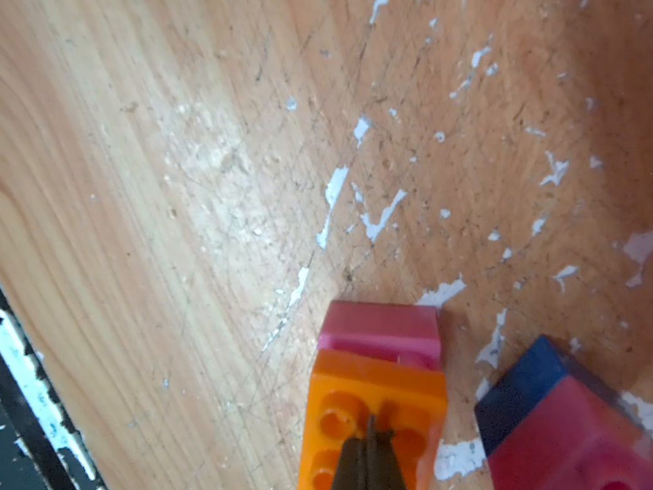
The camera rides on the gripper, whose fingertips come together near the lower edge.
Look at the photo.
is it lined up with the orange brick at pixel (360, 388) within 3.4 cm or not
yes
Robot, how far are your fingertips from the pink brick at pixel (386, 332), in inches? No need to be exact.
roughly 1 in
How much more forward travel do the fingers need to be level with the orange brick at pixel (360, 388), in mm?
Estimated 5 mm.
